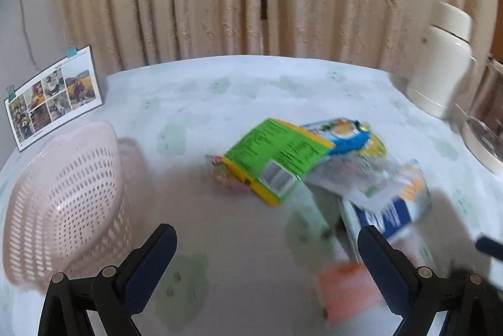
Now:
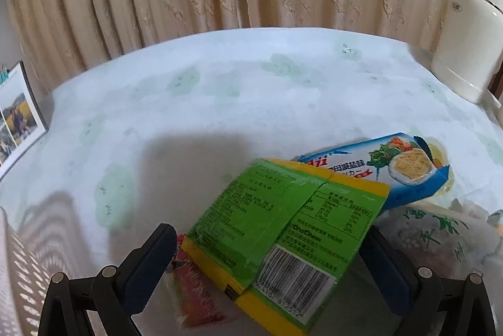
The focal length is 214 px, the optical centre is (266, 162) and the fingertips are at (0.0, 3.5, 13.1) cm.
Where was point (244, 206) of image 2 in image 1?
[258, 141]
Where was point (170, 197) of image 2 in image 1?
[210, 142]
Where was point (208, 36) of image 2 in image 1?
[237, 58]
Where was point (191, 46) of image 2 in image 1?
[225, 63]
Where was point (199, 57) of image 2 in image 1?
[230, 72]
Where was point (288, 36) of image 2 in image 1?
[294, 64]
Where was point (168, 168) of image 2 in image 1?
[210, 129]
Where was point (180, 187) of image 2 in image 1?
[215, 138]
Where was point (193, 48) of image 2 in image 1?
[227, 65]
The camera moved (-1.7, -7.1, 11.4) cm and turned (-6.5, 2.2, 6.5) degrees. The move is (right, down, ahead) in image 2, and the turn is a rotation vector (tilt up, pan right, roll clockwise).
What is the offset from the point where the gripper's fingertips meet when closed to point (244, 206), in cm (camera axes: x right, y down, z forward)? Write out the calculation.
Match in image 1: (258, 141)
Lens distortion: small
Corrected for the turn = (258, 141) rotated by (6.5, -2.2, -6.5) degrees = (246, 118)
Shift in y = 118 - 206 = -88 px
Pixels from centre = 118 - 162 = -44 px
Depth = (focal length · move down - pixels from centre · move ahead) / shift = (214 · (-7.1) - (-44) · 11.4) / (-88) = (-1519.4 - (-501.6)) / (-88) = -1017.8 / (-88) = 11.6 cm
Right of the camera = (x - centre x) · depth / focal length = (244 - 266) · 11.6 / 214 = -1.2 cm
Down from the camera = (y - centre y) · depth / focal length = (206 - 162) · 11.6 / 214 = 2.4 cm
Offset = (right, down, depth) - fingertips = (-1.2, 2.4, 11.6) - (0.0, 3.5, 13.1) = (-1.2, -1.1, -1.5) cm
Between the fingers? maybe
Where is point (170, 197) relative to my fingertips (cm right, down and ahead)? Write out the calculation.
Match in image 1: (210, 142)
Lens distortion: small
Corrected for the turn = (210, 142) rotated by (6.5, -2.2, -6.5) degrees = (197, 124)
Shift in y = 124 - 197 = -73 px
Pixels from centre = 124 - 162 = -38 px
Depth = (focal length · move down - pixels from centre · move ahead) / shift = (214 · (-7.1) - (-38) · 11.4) / (-73) = (-1519.4 - (-433.2)) / (-73) = -1086.2 / (-73) = 14.9 cm
Right of the camera ≈ -7.2 cm
Down from the camera ≈ 2.6 cm
Offset = (right, down, depth) - fingertips = (-7.2, 2.6, 14.9) - (0.0, 3.5, 13.1) = (-7.2, -0.9, 1.8) cm
Between the fingers? no
